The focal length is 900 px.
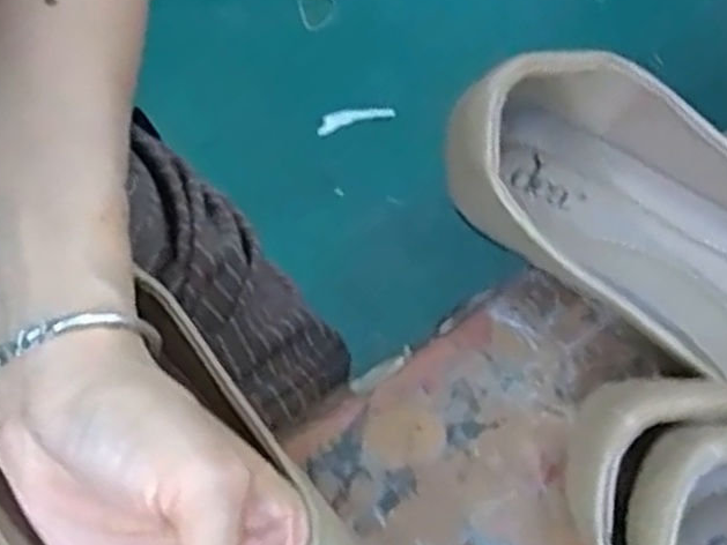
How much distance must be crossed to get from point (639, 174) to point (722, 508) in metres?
0.141

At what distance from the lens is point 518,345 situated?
33.8 centimetres

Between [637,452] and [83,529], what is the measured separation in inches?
6.50

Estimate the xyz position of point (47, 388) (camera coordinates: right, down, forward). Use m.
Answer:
(-0.086, 0.033, 0.255)

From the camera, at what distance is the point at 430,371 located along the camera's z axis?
334 mm

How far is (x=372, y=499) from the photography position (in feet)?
1.032

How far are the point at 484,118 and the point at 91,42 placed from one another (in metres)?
0.132

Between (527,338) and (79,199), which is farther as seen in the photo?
(527,338)

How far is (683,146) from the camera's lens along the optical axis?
0.333m

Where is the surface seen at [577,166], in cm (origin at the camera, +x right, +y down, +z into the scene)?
(8.6, -4.2, 35.9)

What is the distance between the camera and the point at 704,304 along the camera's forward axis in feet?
1.082

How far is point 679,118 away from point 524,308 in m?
0.091

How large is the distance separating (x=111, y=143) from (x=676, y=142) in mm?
202

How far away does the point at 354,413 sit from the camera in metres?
0.331

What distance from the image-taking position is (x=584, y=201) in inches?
13.78

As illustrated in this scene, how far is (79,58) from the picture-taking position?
307 millimetres

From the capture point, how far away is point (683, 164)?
1.111 ft

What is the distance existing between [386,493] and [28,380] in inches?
4.94

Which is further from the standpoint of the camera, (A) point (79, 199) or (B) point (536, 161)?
(B) point (536, 161)

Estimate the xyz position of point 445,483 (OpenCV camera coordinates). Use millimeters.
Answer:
(29, 75, 312)
